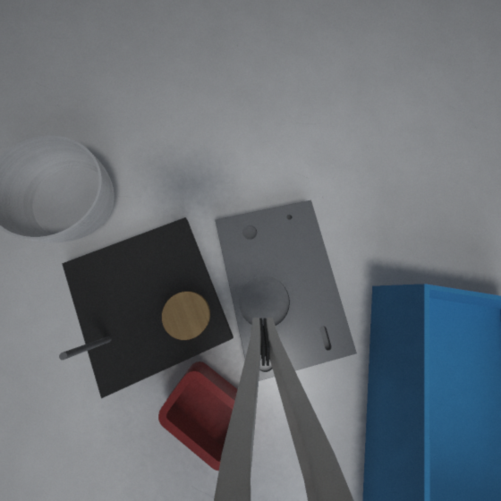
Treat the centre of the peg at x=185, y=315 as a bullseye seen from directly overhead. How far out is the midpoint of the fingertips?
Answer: About 7.0 centimetres
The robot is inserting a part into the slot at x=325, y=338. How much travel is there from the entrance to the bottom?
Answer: About 0.6 centimetres
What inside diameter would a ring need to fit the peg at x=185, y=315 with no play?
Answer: About 4.6 centimetres
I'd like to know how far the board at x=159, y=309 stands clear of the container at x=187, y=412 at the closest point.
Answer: About 0.8 centimetres
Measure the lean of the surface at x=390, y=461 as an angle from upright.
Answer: About 0°
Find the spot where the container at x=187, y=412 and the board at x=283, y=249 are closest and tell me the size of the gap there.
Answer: About 1.6 centimetres
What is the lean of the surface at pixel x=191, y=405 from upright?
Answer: About 90°
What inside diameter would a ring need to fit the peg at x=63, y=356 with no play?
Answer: About 0.6 centimetres
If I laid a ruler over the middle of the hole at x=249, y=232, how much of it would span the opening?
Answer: About 1.6 centimetres
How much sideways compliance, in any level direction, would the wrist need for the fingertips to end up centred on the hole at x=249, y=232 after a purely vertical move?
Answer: About 8.8 centimetres
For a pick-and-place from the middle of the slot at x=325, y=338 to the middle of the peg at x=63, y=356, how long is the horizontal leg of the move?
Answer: About 21.8 centimetres
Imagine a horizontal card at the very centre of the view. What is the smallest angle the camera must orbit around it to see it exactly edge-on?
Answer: About 79°
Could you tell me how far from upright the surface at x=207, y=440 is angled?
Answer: About 1°
